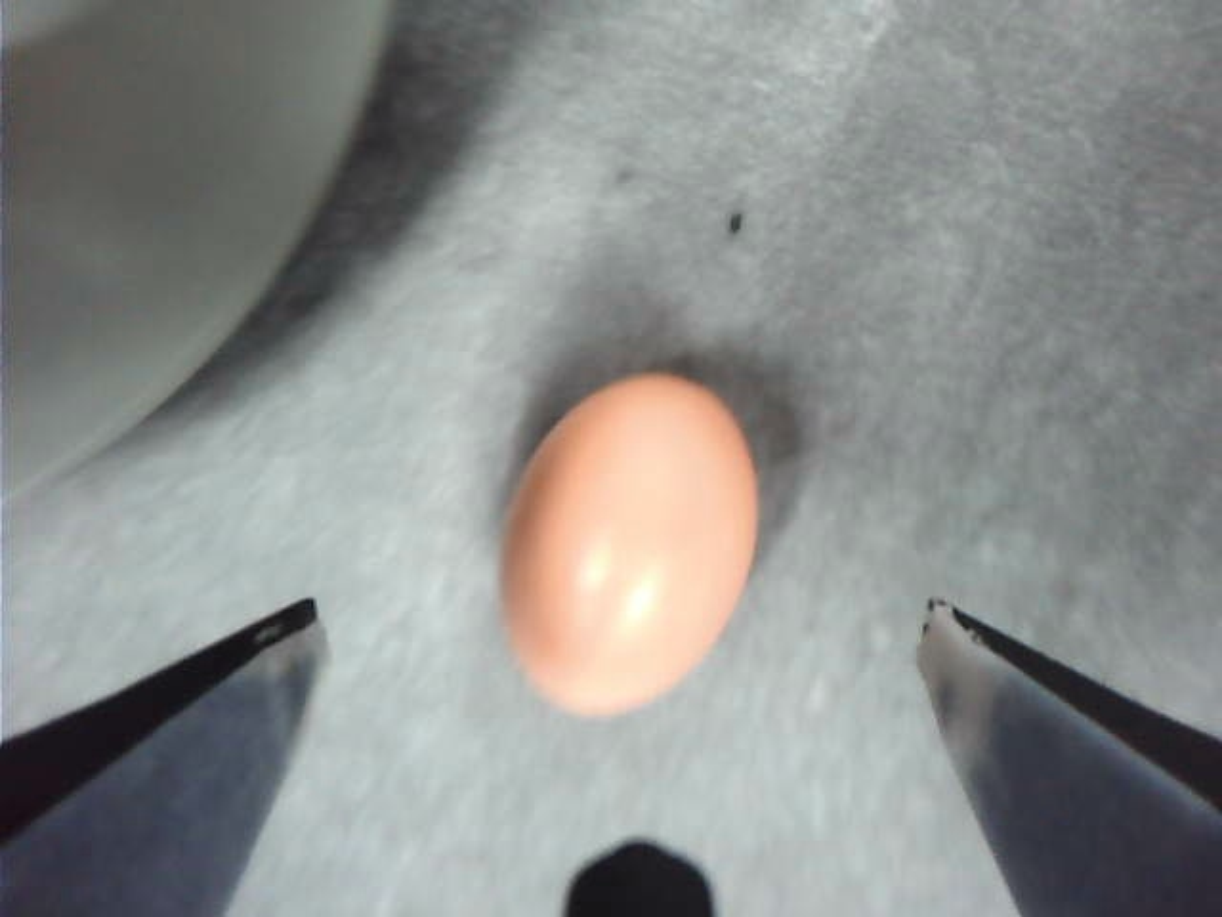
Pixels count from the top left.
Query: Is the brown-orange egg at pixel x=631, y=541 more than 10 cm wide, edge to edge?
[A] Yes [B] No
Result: [B]
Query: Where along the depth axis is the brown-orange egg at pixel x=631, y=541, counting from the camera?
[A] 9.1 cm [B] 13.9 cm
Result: [B]
